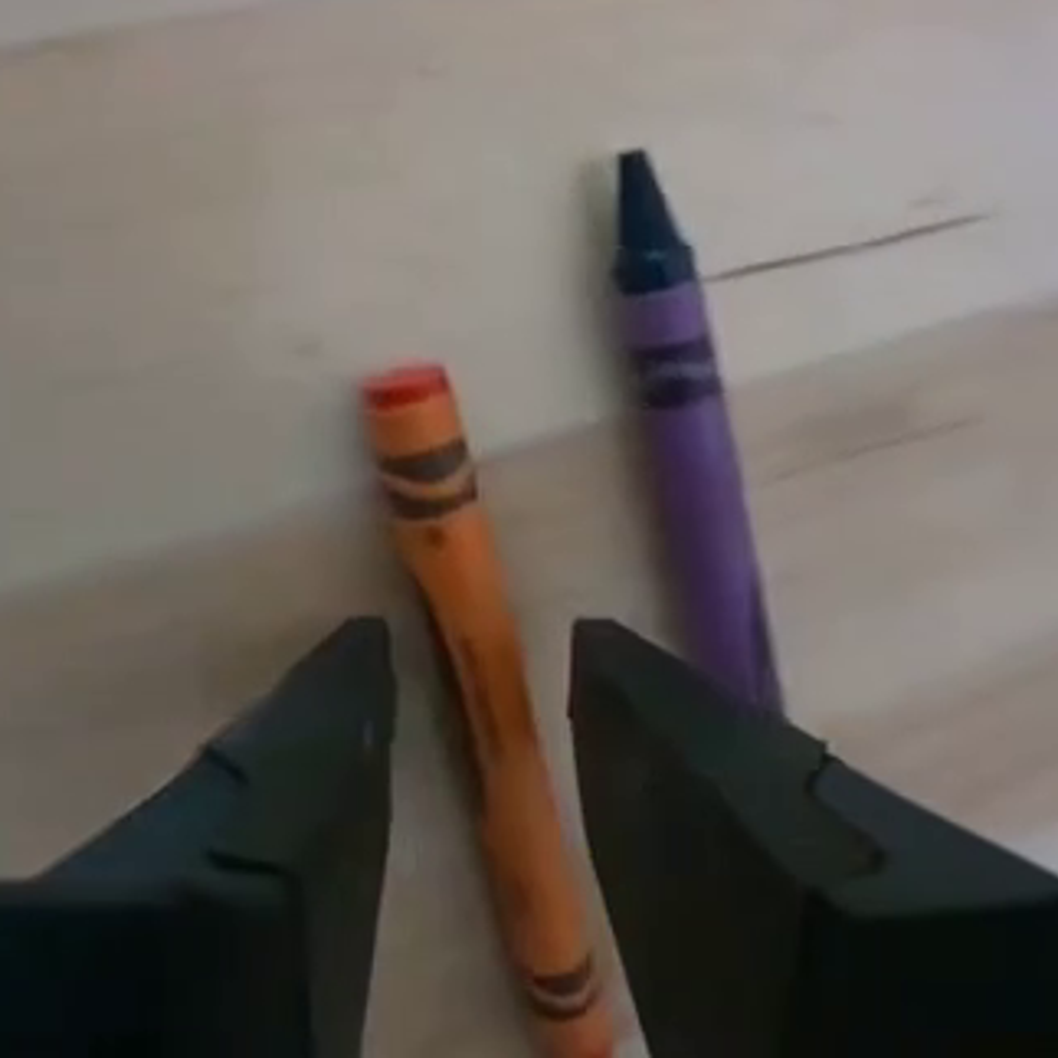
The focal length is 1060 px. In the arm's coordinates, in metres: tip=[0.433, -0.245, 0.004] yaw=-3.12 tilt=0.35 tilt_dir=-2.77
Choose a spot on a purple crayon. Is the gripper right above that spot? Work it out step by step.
Purple crayon: pixel (679, 420)
Spot straight below the gripper: (484, 663)
Gap right in the image ≈ 0.022 m
Gap up in the image ≈ 0.025 m
Image right, in the arm's axes = (cos(yaw), sin(yaw)) = (cos(-3.12), sin(-3.12)) = (-1.000, -0.022)
Image up, in the arm's axes = (-sin(yaw), cos(yaw)) = (0.022, -1.000)
Move = gap right × image right + gap up × image up = 0.022 × (-1.000, -0.022) + 0.025 × (0.022, -1.000) = (-0.021, -0.025) m
New position = tip + move = (0.433, -0.245) + (-0.021, -0.025) = (0.412, -0.270) m
Length of the move = √((-0.021)² + (-0.025)²) = 0.033 m
Lined up (within 0.02 m)? 0.033 ≥ 0.02, so no
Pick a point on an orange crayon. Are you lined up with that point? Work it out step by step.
Orange crayon: pixel (443, 535)
Spot straight below the gripper: (484, 663)
Gap right in the image ≈ -0.006 m
Gap up in the image ≈ 0.015 m
Image right, in the arm's axes = (cos(yaw), sin(yaw)) = (cos(-3.12), sin(-3.12)) = (-1.000, -0.022)
Image up, in the arm's axes = (-sin(yaw), cos(yaw)) = (0.022, -1.000)
Move = gap right × image right + gap up × image up = -0.006 × (-1.000, -0.022) + 0.015 × (0.022, -1.000) = (0.006, -0.015) m
New position = tip + move = (0.433, -0.245) + (0.006, -0.015) = (0.439, -0.260) m
Length of the move = √(0.006² + (-0.015)²) = 0.016 m
Lined up (within 0.02 m)? 0.016 < 0.02, so yes
